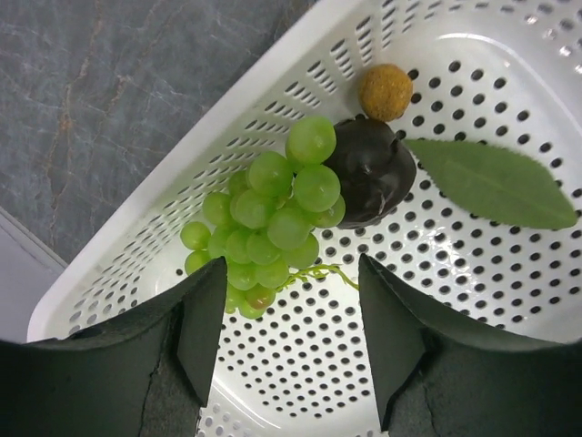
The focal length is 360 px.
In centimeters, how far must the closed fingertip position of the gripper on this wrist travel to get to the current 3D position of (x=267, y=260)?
2.7

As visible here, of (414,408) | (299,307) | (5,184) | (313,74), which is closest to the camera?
(414,408)

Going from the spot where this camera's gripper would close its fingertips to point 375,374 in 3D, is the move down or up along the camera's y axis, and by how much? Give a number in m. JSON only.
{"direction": "down", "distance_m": 0.032}

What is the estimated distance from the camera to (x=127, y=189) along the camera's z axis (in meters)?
0.253

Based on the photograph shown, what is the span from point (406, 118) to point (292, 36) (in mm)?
100

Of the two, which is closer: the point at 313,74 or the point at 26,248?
the point at 313,74

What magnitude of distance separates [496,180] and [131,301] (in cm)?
25.4

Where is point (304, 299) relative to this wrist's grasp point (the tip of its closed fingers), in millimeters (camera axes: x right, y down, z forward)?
(7, 37, 101)

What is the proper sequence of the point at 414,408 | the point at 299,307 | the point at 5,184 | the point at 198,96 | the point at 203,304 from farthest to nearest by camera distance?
the point at 5,184 > the point at 299,307 > the point at 198,96 > the point at 203,304 > the point at 414,408

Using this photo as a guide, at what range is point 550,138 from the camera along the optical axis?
185mm

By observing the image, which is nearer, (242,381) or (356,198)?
(356,198)

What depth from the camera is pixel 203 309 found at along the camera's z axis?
10.8 centimetres

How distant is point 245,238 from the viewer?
0.584 ft

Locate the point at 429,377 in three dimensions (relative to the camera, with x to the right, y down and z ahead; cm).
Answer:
(2.6, 3.1, 7.0)

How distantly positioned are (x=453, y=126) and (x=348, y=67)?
68mm

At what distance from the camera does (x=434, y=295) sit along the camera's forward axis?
22.9 centimetres

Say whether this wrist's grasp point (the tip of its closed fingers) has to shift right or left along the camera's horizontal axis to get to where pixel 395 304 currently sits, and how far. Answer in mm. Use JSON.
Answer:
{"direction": "right", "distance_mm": 28}

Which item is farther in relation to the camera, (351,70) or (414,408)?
(351,70)

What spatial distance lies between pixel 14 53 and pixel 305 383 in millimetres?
310

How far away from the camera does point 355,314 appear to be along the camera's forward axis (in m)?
0.246

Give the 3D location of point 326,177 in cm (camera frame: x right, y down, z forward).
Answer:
(1.1, -1.6, 13.5)

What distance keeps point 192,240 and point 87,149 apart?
11.1cm

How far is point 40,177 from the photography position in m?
0.265

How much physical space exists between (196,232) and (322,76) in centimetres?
11.5

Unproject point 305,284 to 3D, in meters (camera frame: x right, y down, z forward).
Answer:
(0.006, 0.045, 0.246)

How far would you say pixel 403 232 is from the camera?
21.9 centimetres

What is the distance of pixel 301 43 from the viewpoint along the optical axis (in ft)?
0.388
